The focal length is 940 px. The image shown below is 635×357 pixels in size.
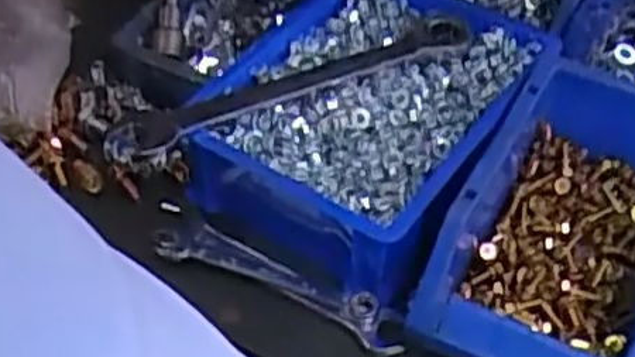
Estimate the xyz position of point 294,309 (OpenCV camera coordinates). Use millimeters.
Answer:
(-13, 71, 506)

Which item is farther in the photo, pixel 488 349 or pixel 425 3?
pixel 425 3

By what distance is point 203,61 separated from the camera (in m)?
0.60

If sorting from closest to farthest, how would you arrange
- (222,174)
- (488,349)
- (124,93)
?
(488,349), (222,174), (124,93)

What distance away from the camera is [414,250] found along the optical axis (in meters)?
0.49

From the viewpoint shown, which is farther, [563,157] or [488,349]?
[563,157]

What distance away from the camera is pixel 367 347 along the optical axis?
1.621ft

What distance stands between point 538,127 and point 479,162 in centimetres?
7.8

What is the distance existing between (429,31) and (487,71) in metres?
0.04

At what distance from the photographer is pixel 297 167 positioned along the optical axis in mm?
512

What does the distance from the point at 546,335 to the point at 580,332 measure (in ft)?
0.06

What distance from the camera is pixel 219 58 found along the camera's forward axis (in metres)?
0.60

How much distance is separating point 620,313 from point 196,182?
0.789 feet

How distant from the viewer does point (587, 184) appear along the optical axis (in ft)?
1.75

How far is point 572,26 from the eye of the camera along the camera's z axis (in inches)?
22.80

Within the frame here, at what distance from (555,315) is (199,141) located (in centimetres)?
20.9

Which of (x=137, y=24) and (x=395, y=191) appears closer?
(x=395, y=191)

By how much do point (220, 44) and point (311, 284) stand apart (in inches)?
7.30

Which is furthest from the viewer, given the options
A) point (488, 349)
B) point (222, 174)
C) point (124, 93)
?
point (124, 93)

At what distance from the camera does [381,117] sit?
1.771 feet

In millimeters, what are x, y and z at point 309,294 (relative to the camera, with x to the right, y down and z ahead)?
(-4, 62, 501)

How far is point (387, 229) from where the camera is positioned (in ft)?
1.56

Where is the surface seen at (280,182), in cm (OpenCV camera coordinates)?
(-2.0, 0.2, 50.4)
